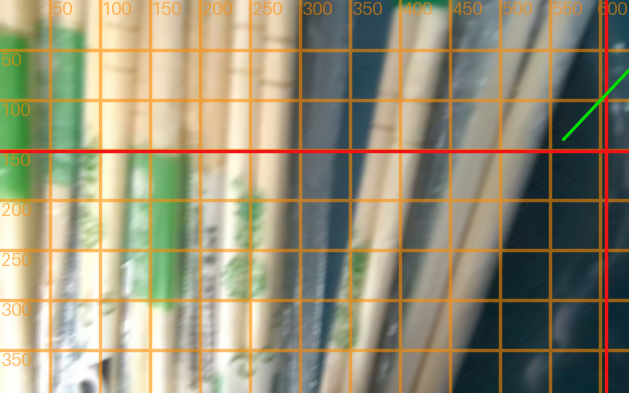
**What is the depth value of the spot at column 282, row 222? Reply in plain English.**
About 8.7 centimetres from the camera.

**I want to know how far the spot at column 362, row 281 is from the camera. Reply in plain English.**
Looks like 8.7 centimetres.

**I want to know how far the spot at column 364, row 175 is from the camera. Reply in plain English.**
8.6 centimetres, roughly.

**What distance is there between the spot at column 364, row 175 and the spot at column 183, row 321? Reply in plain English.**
Around 4.3 centimetres, point to point.

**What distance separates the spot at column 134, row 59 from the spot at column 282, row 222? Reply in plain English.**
Looks like 3.6 centimetres.

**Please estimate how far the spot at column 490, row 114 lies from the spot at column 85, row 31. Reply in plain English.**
roughly 6.9 centimetres

